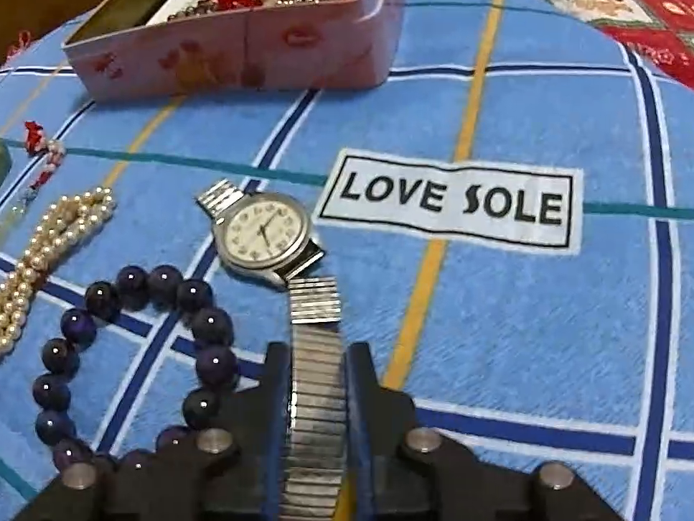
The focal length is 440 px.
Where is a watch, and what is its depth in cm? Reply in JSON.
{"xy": [262, 232], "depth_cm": 15.9}
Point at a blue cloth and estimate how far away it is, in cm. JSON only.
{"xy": [621, 358], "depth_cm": 9.9}
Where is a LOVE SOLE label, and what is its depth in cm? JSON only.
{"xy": [509, 206], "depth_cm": 14.3}
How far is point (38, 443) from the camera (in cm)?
12.5
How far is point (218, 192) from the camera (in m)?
0.18
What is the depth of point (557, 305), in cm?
11.7
